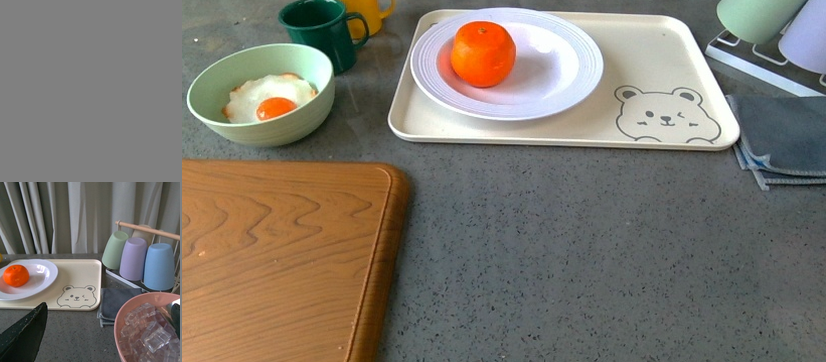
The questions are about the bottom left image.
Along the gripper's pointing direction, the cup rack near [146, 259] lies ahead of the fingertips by 0.281 m.
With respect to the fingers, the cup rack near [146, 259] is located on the right.
